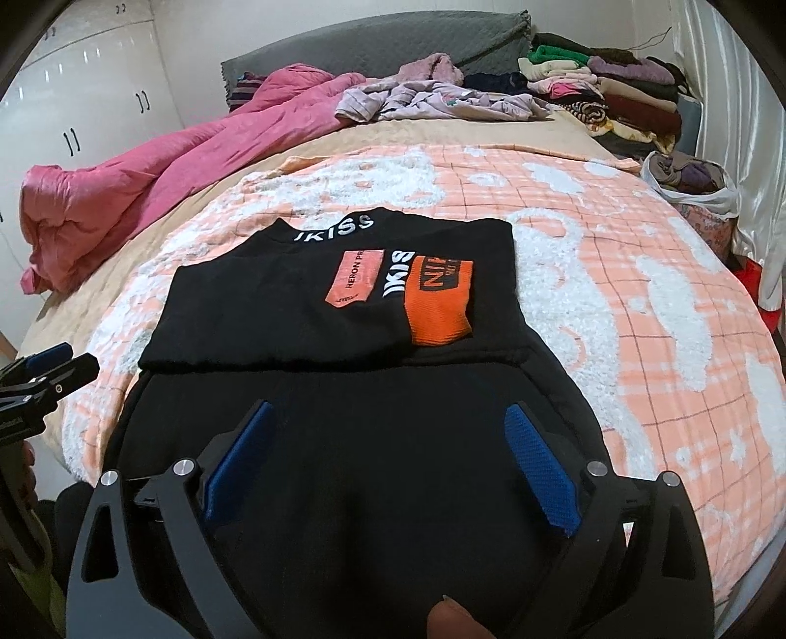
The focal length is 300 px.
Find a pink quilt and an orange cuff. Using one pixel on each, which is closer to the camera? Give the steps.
Pink quilt: at (151, 183), depth ~ 65.0 cm
Orange cuff: at (437, 285), depth ~ 23.7 cm
Comparison: 23.7 < 65.0
Closer to the camera: orange cuff
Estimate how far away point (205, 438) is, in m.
0.184
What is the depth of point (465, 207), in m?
0.358
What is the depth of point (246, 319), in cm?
24.4
